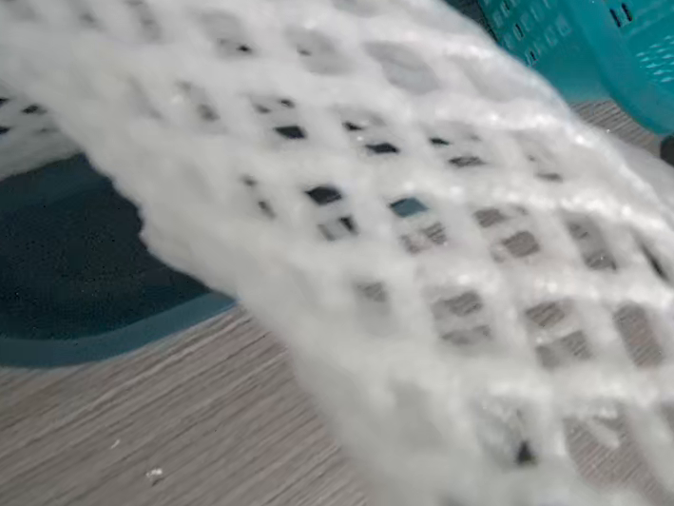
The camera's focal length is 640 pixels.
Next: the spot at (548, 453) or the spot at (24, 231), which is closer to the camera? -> spot at (548, 453)
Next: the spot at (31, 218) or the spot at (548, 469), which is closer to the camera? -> spot at (548, 469)
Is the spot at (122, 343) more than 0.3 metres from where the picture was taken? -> No.
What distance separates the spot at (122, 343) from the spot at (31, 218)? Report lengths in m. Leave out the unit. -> 0.078
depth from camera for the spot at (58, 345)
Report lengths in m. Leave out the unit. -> 0.174
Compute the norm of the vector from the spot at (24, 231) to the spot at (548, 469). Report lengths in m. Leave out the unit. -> 0.203
